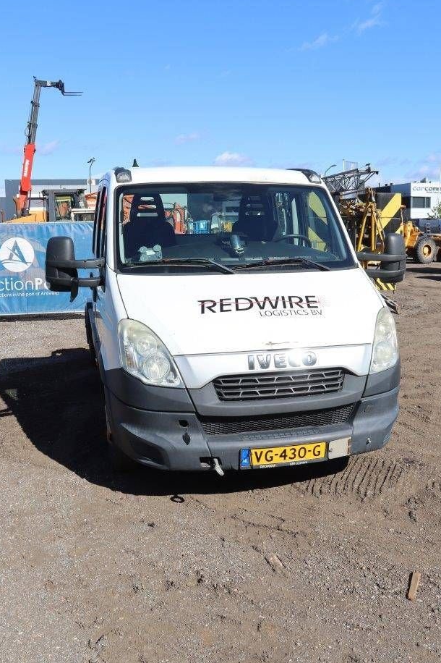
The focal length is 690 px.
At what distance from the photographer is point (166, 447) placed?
4288 millimetres

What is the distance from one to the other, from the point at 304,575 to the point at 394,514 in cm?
97

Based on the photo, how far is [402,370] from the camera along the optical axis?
28.8 feet

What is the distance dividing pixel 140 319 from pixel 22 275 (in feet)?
32.3

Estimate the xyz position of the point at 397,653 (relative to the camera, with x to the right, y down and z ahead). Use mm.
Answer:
(796, 1447, 3083)

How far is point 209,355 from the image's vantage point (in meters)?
4.24

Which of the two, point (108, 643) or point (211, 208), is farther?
point (211, 208)

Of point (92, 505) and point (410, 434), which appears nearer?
point (92, 505)

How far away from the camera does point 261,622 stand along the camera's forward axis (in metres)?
3.35

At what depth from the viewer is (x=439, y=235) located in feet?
99.8

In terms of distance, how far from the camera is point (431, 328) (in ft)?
41.0

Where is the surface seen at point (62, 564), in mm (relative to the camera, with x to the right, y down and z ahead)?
(-905, 1332, 3950)

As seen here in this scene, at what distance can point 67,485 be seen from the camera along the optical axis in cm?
509

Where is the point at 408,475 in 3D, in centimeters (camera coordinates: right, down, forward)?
(141, 107, 510)

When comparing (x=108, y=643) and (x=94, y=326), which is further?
(x=94, y=326)

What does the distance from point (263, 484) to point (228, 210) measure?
2.18m

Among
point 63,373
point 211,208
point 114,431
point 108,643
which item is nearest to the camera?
point 108,643

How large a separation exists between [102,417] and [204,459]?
2.66 m

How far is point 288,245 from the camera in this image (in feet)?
17.9

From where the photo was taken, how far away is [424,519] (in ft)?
14.4

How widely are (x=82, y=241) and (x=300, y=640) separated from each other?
1144 cm

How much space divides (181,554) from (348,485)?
1.47 m

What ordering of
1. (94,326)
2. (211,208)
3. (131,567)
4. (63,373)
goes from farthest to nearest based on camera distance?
1. (63,373)
2. (94,326)
3. (211,208)
4. (131,567)
